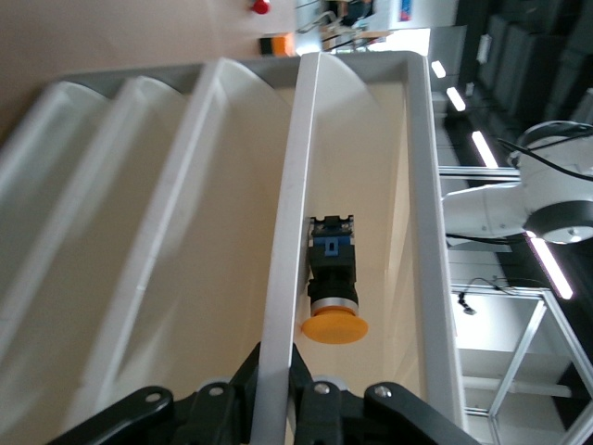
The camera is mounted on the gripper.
1. Relative to the camera, is the button at (332, 288) nearer than the top drawer at (277, 279)?
(a) Yes (b) No
(b)
2. Relative to the camera, is the spot at (539, 154) nearer than the spot at (373, 51)?
(a) Yes (b) No
(b)
3. Relative to the camera, is the spot at (331, 417) nearer than the spot at (88, 204)?
(a) No (b) Yes
(b)
4. Estimate the distance that separates the top drawer at (277, 279) and the spot at (331, 417).
(a) 5.1cm (b) 7.7cm (c) 3.4cm
(b)
5. Work out how far the spot at (58, 286) is from the camera's viewpoint.
(a) 21.0cm (b) 42.4cm
(a)
